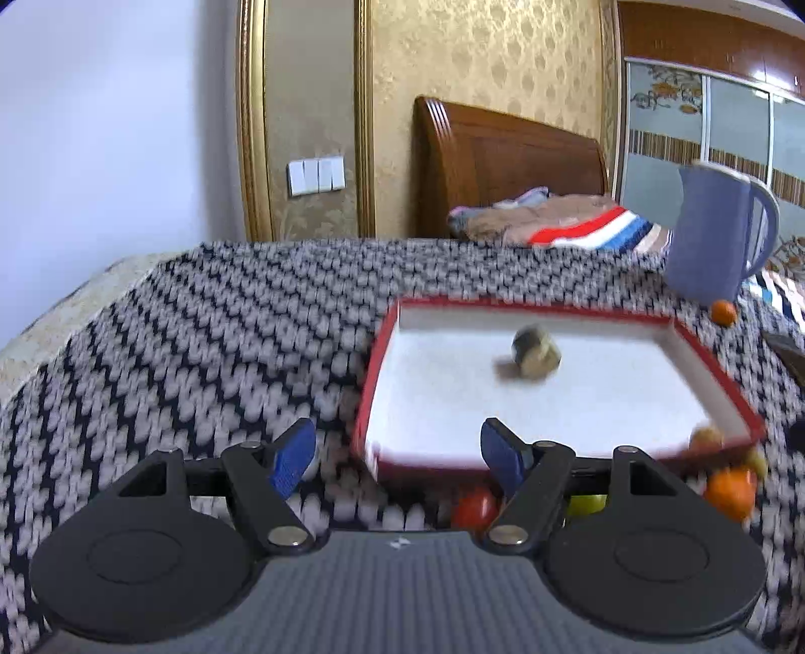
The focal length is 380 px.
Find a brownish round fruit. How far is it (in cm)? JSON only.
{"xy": [536, 351], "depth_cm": 29.4}
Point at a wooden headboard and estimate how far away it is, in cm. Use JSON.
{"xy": [503, 160], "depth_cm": 141.4}
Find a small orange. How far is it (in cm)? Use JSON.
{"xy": [723, 313], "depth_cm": 40.1}
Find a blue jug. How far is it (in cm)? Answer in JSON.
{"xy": [715, 231], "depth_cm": 42.7}
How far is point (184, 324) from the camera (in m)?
0.40
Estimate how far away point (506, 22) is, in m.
1.26
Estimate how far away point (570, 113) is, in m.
1.89
